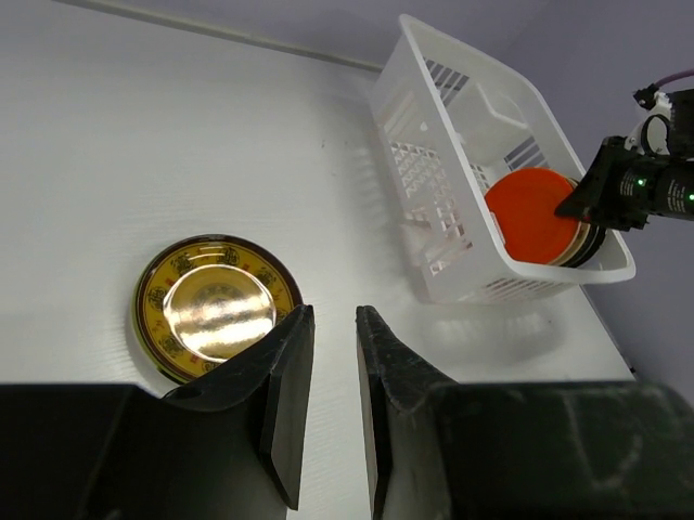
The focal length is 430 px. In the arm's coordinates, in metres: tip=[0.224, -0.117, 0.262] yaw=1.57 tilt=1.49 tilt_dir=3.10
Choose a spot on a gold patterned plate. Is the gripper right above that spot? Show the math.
Gold patterned plate: at (216, 308)
Going straight down, the gripper lands at: (189, 442)
Error right in the image: about -0.001 m
Error up in the image: about 0.114 m
Image right, in the arm's axes = (cos(yaw), sin(yaw)) = (cos(1.57), sin(1.57)) = (0.001, 1.000)
Image up, in the arm's axes = (-sin(yaw), cos(yaw)) = (-1.000, 0.001)
Move = error right * image right + error up * image up = -0.001 * (0.001, 1.000) + 0.114 * (-1.000, 0.001) = (-0.114, -0.001) m
Goal = tip + move = (0.224, -0.117) + (-0.114, -0.001) = (0.110, -0.118) m
Length of the move = sqrt((-0.114)^2 + (-0.001)^2) = 0.114 m
Lined up (within 0.02 m)? 0.114 >= 0.02, so no
